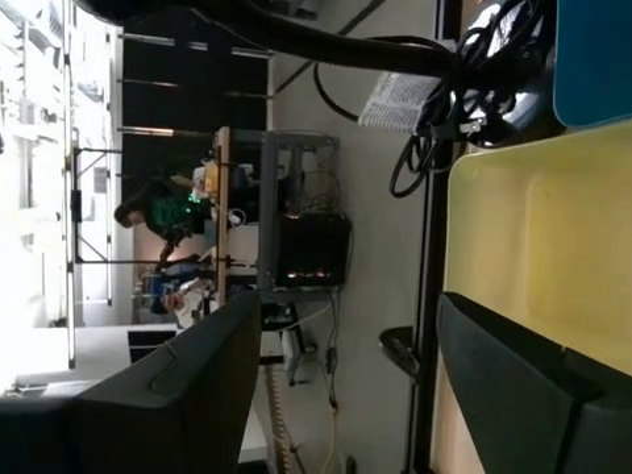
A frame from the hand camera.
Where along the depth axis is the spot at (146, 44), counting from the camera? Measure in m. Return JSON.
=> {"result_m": 3.570}
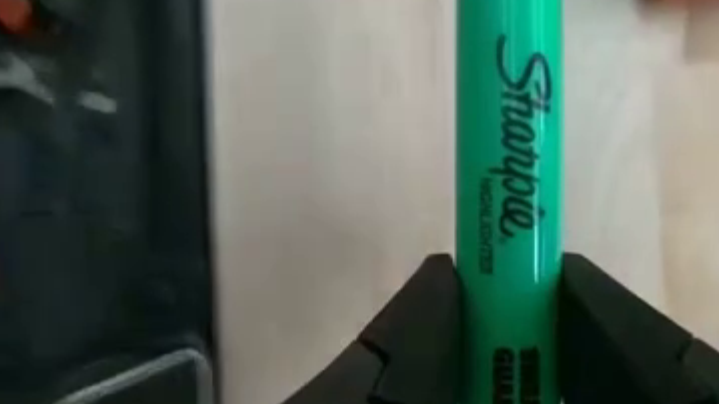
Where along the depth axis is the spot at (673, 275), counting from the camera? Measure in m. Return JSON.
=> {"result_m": 0.128}
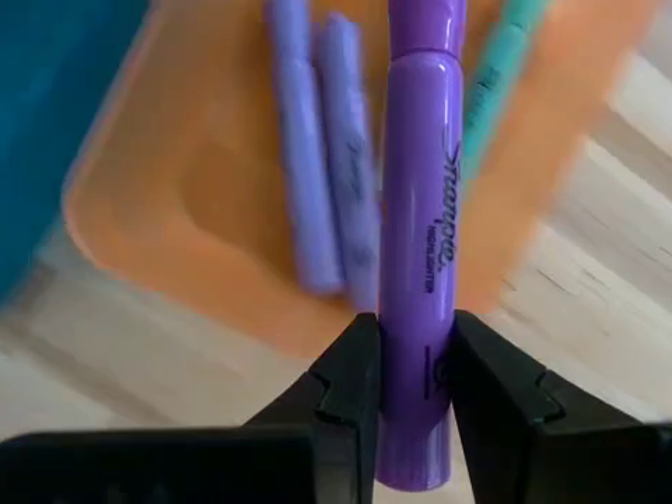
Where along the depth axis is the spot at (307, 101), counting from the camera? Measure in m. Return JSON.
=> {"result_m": 0.178}
